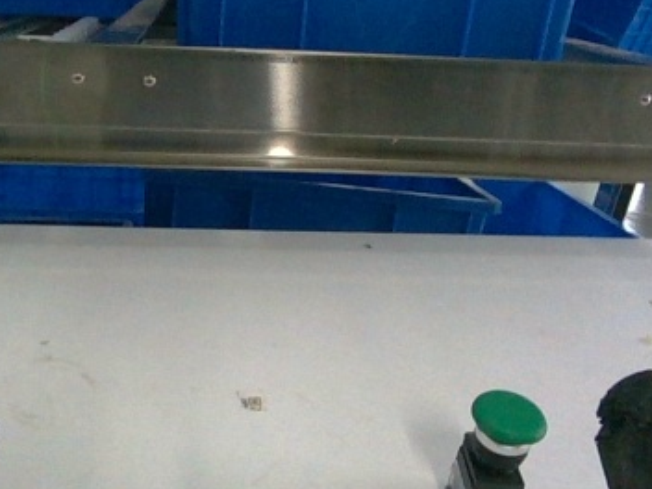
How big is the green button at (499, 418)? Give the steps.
Physical span: about 3.5 cm
Edge pixels: (473, 418), (543, 418)
Apparent span = 543 - 473 = 70 px
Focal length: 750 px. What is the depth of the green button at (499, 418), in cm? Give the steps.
Depth = focal length * physical span / apparent span = 750 * 3.5 / 70 = 37.5 cm
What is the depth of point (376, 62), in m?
0.57
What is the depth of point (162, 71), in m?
0.57
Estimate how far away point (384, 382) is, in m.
0.51
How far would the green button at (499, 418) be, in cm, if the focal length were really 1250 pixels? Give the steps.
Depth = focal length * physical span / apparent span = 1250 * 3.5 / 70 = 62.5 cm
